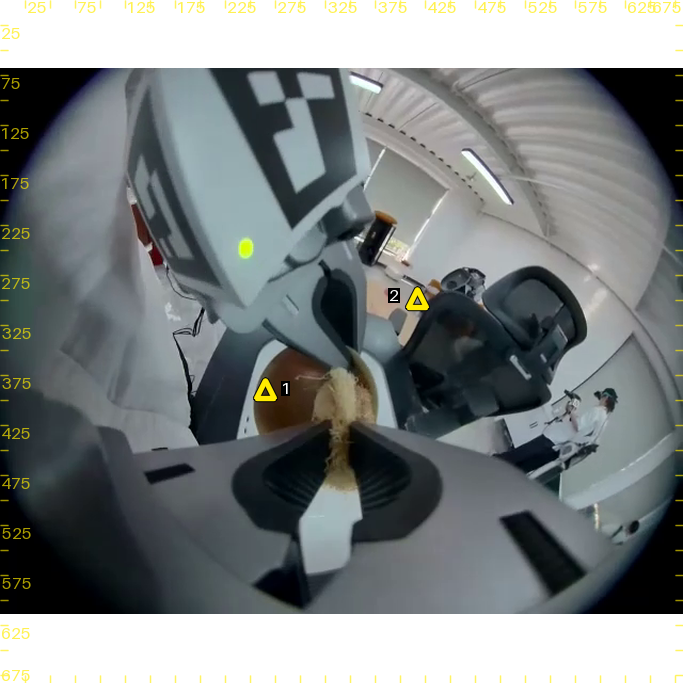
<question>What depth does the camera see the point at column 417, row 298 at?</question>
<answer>338.0 centimetres</answer>
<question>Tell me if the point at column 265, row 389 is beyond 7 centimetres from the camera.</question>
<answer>yes</answer>
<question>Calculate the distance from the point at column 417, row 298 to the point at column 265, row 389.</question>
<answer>379.4 centimetres</answer>
